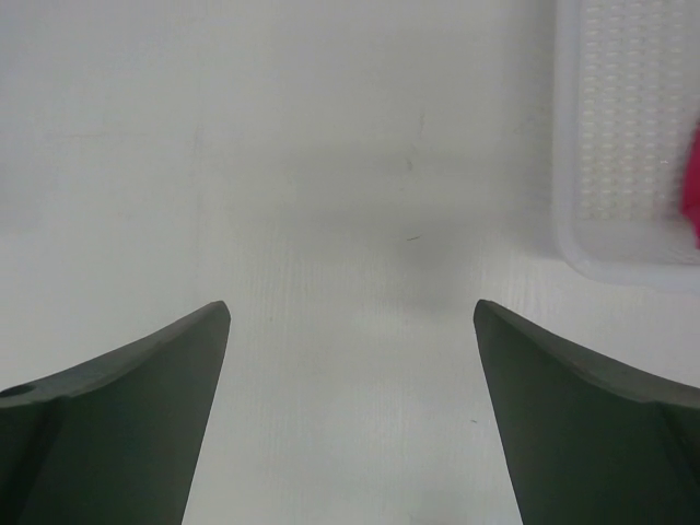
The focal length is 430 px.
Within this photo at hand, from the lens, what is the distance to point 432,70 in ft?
1.387

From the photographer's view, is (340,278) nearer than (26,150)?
Yes

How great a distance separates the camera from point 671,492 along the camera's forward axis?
63 mm

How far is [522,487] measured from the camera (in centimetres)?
11.3

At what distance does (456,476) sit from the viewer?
0.407 metres

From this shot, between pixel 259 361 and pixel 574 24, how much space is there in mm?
435

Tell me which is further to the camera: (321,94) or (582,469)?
(321,94)

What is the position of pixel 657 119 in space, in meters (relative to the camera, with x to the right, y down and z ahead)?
(0.263, -0.116, 0.378)

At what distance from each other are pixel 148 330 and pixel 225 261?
116 mm

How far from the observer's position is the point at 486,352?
143 millimetres

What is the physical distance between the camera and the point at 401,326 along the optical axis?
0.417 metres

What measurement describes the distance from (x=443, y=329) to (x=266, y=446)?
216 mm

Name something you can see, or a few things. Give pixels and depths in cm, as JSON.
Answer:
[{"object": "white lattice basket", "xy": [623, 131], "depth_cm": 38.0}]

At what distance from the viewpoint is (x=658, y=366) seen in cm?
38.3

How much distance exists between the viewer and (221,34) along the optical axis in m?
0.451

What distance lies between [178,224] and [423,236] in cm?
25.2

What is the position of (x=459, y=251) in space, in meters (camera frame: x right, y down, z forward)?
(0.100, -0.004, 0.414)

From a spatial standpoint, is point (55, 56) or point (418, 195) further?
point (55, 56)
